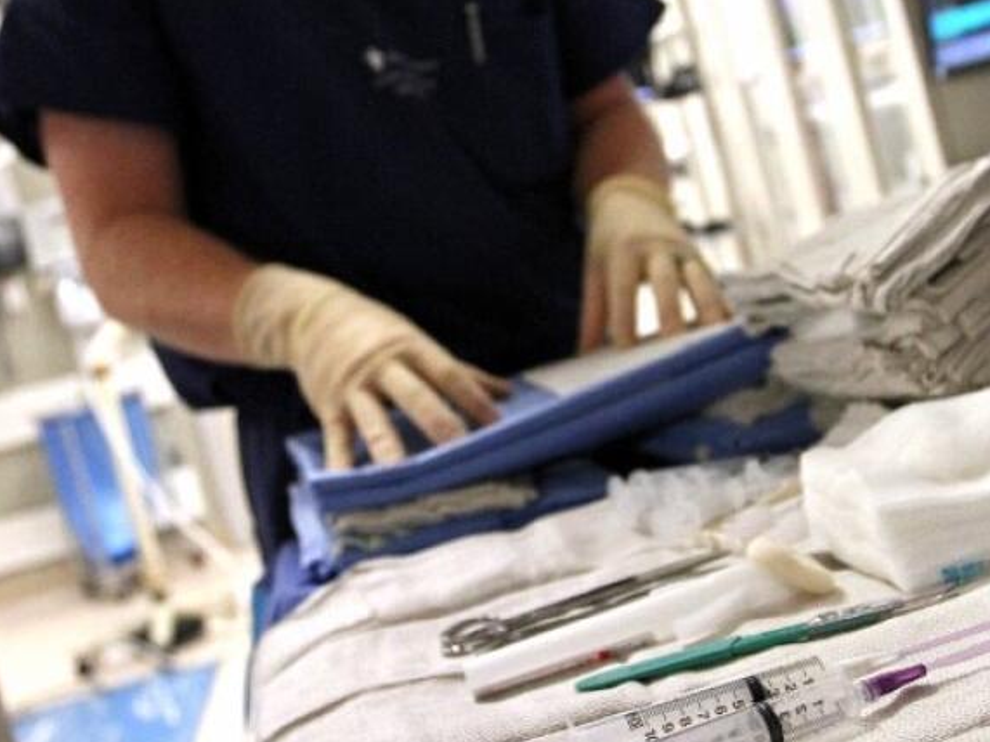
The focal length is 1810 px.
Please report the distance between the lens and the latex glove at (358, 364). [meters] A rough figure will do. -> 1.04 meters
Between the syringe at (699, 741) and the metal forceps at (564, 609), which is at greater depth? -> the metal forceps
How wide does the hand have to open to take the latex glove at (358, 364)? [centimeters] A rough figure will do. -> 9 centimeters
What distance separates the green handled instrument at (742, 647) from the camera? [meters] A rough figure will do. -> 0.70 meters
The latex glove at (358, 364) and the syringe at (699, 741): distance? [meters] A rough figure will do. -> 0.46 meters
